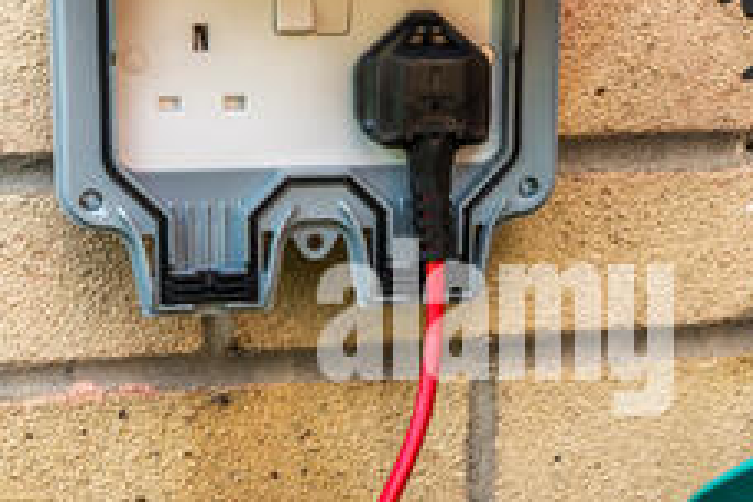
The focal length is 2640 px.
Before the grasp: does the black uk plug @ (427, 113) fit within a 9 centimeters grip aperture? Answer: yes
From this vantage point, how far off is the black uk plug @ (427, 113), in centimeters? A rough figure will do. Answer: It's roughly 88 centimeters from the lens.
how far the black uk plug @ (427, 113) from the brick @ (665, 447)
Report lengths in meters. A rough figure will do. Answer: Around 0.18 meters, point to point.
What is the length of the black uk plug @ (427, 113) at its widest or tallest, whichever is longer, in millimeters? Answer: It's about 83 millimeters long.
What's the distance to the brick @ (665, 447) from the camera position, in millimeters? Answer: It's roughly 994 millimeters from the lens.
